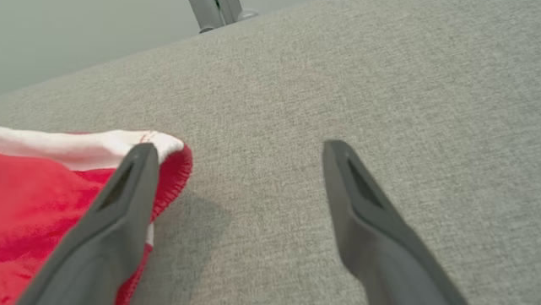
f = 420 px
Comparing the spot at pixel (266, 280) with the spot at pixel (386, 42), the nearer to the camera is the spot at pixel (266, 280).
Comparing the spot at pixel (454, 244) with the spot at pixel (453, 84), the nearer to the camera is the spot at pixel (454, 244).
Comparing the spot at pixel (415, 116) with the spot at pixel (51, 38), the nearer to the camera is the spot at pixel (415, 116).
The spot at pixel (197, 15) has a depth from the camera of 624 millimeters.
